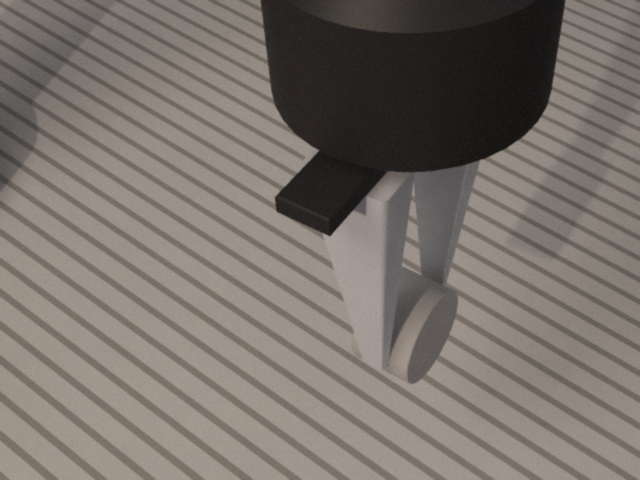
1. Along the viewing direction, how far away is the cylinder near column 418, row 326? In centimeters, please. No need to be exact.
It's roughly 30 cm from the lens.
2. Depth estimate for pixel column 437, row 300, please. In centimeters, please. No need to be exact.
Roughly 30 cm.
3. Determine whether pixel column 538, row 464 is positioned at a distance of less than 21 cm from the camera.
No.
